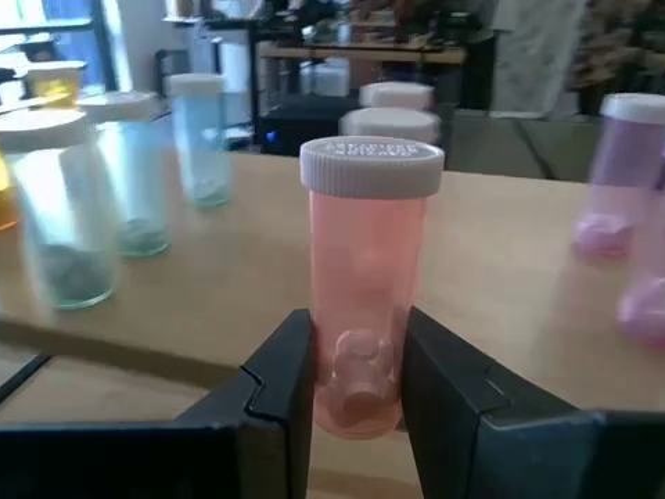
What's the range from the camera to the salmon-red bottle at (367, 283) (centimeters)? 8.4
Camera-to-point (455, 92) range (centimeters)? 284.6
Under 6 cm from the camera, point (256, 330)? No.
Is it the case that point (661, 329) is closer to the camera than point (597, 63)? Yes.
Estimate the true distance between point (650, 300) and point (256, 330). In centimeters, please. 12.5
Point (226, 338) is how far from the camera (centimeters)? 13.9
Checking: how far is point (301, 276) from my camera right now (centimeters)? 17.4
